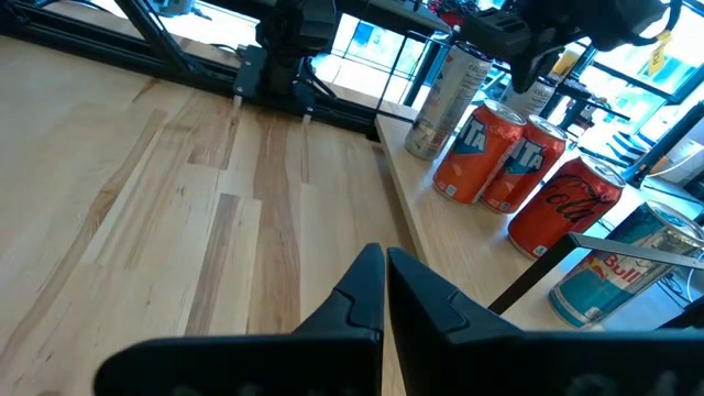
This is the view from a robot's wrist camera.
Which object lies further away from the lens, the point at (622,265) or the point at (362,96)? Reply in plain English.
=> Between the point at (622,265) and the point at (362,96), the one lying at greater depth is the point at (362,96).
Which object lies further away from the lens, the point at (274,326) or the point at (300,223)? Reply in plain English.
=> Between the point at (274,326) and the point at (300,223), the one lying at greater depth is the point at (300,223).
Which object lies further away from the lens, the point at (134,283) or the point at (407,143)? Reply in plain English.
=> Between the point at (134,283) and the point at (407,143), the one lying at greater depth is the point at (407,143).
